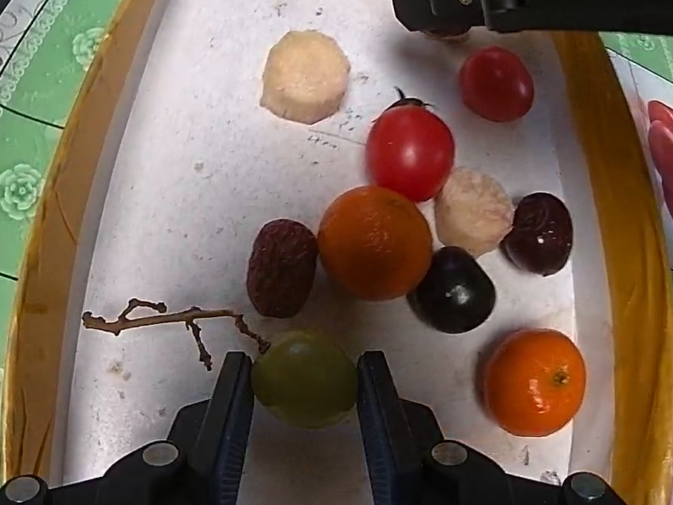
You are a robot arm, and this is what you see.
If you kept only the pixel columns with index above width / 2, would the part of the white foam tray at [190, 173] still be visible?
No.

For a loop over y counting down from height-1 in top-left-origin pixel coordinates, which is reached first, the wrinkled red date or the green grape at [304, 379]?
The green grape.

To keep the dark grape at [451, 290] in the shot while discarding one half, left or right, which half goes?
Left.

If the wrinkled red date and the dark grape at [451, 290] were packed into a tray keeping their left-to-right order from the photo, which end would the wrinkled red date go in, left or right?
Left.

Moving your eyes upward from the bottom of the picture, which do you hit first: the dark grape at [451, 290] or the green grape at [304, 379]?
The green grape.

